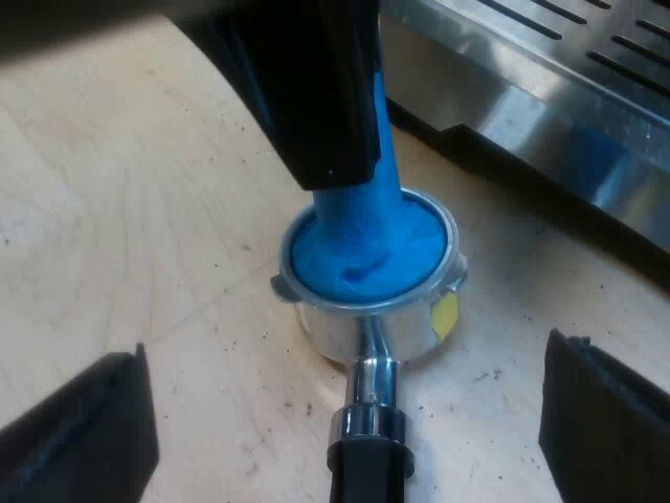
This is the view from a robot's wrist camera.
how far is it the spot at 403,325 to pixel 173,250
=> 11.5 centimetres
Distance between the handle at 369,461 and pixel 81,203 please
=> 18.0 centimetres
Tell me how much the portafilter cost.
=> I can't tell its price from the photo.
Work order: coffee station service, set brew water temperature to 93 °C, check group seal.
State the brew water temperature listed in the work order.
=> 93 °C
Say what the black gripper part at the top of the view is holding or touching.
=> A blue tool
The spot at 403,325 is how far from the camera?
=> 19.3 centimetres
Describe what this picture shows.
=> A blue tool is pressed into a metal portafilter on a light wooden surface, with black gripper parts around it and a slotted metal tray at the upper right.
